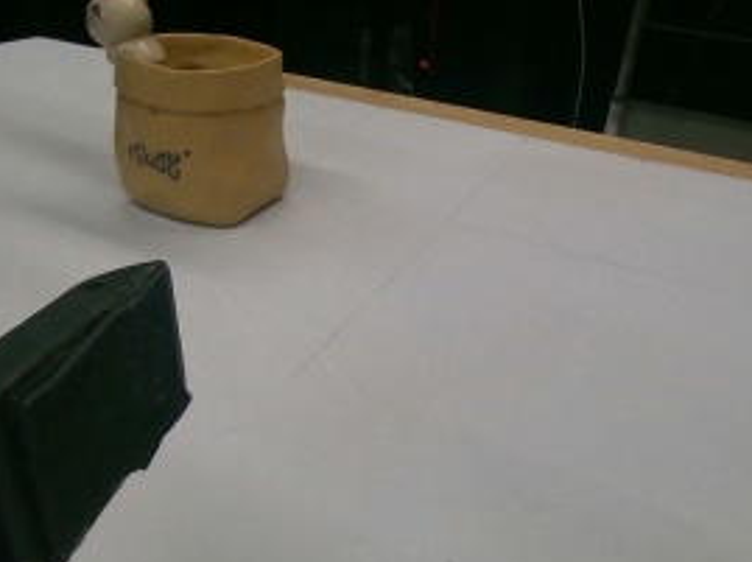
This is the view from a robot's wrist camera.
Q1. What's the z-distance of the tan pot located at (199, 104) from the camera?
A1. Approximately 265 millimeters

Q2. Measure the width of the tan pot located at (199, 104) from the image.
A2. Approximately 78 millimeters

